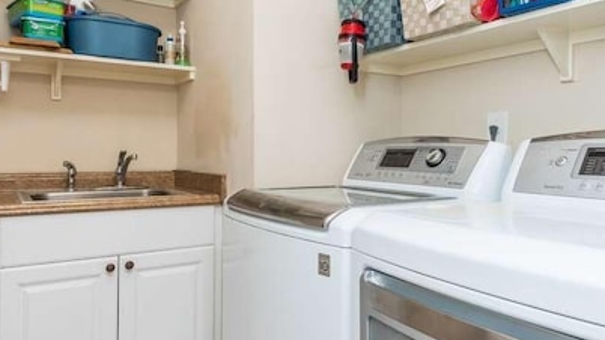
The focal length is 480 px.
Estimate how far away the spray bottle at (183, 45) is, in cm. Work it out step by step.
Edges: (183, 20), (182, 65)
Physical size ~ 21.7 cm
Size in the image = sqrt((183 - 182)**2 + (65 - 20)**2) = 45 px
Distance = focal length * physical size / size in the image = 480 * 21.7 / 45 = 231.5 cm
